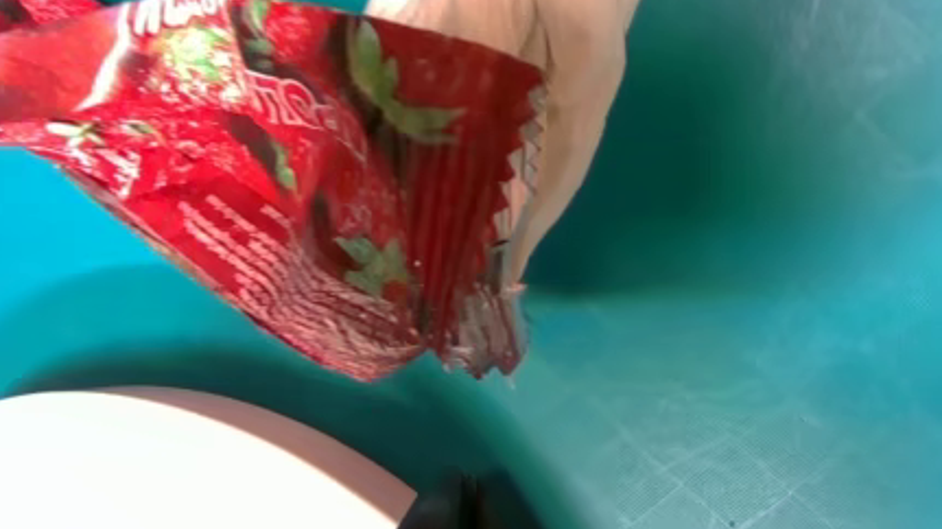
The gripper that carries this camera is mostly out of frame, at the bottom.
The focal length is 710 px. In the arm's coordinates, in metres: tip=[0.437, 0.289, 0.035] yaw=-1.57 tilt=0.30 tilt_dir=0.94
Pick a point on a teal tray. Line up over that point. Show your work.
Teal tray: pixel (829, 425)
Going straight down, the gripper lands at: (521, 383)
Offset right in the picture ≈ 0.053 m
Offset up in the picture ≈ -0.001 m
Picture right, in the arm's axes = (cos(yaw), sin(yaw)) = (cos(-1.57), sin(-1.57)) = (0.001, -1.000)
Picture up, in the arm's axes = (-sin(yaw), cos(yaw)) = (1.000, 0.001)
Move = offset right × picture right + offset up × picture up = 0.053 × (0.001, -1.000) + (-0.001) × (1.000, 0.001) = (-0.001, -0.053) m
Target = tip + move = (0.437, 0.289) + (-0.001, -0.053) = (0.436, 0.236) m
Distance to move = √((-0.001)² + (-0.053)²) = 0.053 m
Lined up before the move (within 0.02 m)? 0.053 ≥ 0.02, so no
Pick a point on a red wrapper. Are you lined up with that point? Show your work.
Red wrapper: pixel (298, 136)
Going straight down, the gripper lands at: (521, 383)
Offset right in the picture ≈ -0.023 m
Offset up in the picture ≈ 0.048 m
Picture right, in the arm's axes = (cos(yaw), sin(yaw)) = (cos(-1.57), sin(-1.57)) = (0.001, -1.000)
Picture up, in the arm's axes = (-sin(yaw), cos(yaw)) = (1.000, 0.001)
Move = offset right × picture right + offset up × picture up = -0.023 × (0.001, -1.000) + 0.048 × (1.000, 0.001) = (0.048, 0.023) m
Target = tip + move = (0.437, 0.289) + (0.048, 0.023) = (0.485, 0.312) m
Distance to move = √(0.048² + 0.023²) = 0.053 m
Lined up (within 0.02 m)? 0.053 ≥ 0.02, so no
